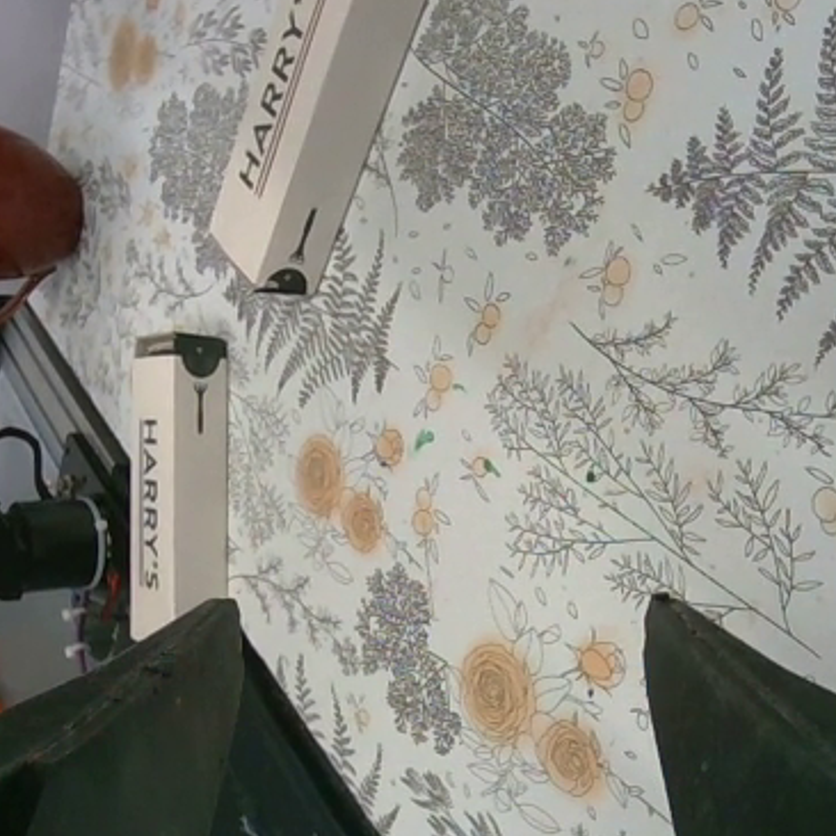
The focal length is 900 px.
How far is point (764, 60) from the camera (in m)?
0.260
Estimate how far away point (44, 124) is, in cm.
73.6
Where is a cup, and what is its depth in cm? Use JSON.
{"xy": [5, 202], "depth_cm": 60.6}
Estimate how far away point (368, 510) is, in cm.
40.8
